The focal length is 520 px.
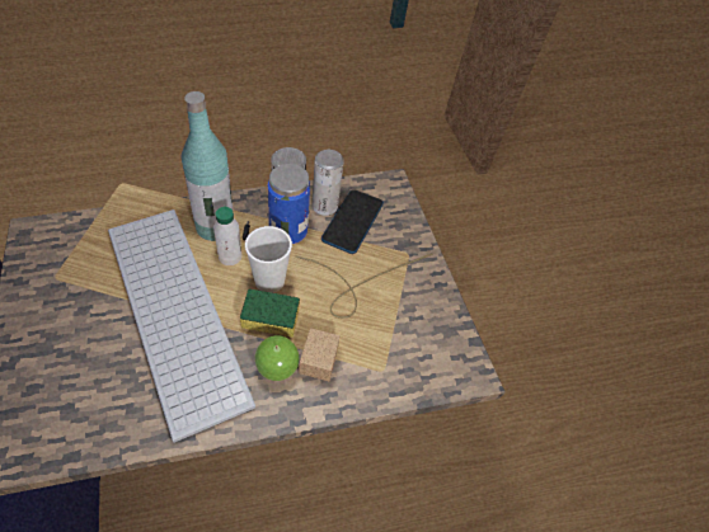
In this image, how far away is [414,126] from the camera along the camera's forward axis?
269.1cm

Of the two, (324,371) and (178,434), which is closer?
(178,434)

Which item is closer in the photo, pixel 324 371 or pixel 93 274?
pixel 324 371

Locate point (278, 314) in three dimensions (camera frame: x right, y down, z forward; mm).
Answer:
(-127, 80, 863)

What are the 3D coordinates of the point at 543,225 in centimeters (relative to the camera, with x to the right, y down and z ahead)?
(80.9, -17.9, 238.0)

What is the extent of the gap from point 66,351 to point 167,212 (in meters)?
0.32

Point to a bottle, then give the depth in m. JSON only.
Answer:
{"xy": [228, 236], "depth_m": 0.883}

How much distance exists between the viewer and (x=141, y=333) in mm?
836

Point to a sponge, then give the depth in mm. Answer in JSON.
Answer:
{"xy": [270, 312], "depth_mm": 862}

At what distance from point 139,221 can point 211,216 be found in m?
0.16

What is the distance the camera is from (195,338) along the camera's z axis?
84.0 cm

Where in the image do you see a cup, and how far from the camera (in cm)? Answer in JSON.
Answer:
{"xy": [268, 250], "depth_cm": 91.6}

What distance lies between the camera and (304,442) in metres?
1.71

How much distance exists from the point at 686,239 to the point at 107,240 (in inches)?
93.92

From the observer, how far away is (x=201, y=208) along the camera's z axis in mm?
906

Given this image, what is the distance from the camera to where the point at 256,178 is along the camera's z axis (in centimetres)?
236.7

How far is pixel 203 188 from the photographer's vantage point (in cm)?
86.2

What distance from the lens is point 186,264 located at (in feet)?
3.03

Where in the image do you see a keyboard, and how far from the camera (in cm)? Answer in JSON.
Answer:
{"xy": [179, 326], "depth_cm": 85.1}

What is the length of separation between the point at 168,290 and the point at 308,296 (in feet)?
0.81

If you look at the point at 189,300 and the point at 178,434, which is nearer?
the point at 178,434
